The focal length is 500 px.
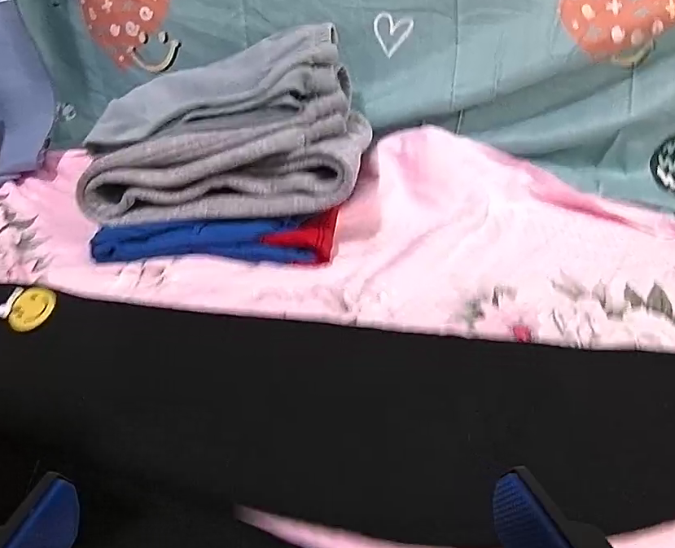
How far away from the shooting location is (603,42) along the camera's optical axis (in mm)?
450

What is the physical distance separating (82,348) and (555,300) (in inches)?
14.78

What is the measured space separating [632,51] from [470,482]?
1.645 feet

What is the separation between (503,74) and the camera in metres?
0.49

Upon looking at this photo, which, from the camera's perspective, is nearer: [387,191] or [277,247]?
[277,247]

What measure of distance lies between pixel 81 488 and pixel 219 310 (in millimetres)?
177

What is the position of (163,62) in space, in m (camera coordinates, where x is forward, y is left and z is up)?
(0.572, 0.213, 0.276)

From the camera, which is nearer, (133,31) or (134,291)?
(134,291)

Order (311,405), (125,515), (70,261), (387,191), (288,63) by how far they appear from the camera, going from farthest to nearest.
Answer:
(387,191) > (70,261) > (288,63) > (311,405) > (125,515)

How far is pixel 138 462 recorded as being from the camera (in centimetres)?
25.0

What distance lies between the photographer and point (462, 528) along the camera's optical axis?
229 mm

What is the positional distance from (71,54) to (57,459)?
1.957ft

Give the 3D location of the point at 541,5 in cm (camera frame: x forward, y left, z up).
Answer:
(46.1, -22.8, 29.9)

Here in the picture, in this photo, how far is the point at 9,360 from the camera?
30.6 centimetres

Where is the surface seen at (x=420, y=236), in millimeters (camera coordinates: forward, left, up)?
(458, -77, 35)

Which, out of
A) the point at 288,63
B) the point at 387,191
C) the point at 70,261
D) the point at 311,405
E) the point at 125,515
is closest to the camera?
the point at 125,515

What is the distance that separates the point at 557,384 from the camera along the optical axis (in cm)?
31.6

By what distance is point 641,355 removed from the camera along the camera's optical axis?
0.34 meters

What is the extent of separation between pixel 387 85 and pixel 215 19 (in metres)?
0.22

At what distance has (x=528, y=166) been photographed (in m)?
0.51

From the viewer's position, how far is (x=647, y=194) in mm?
531

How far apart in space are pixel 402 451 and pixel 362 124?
328 mm

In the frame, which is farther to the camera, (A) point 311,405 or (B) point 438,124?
(B) point 438,124
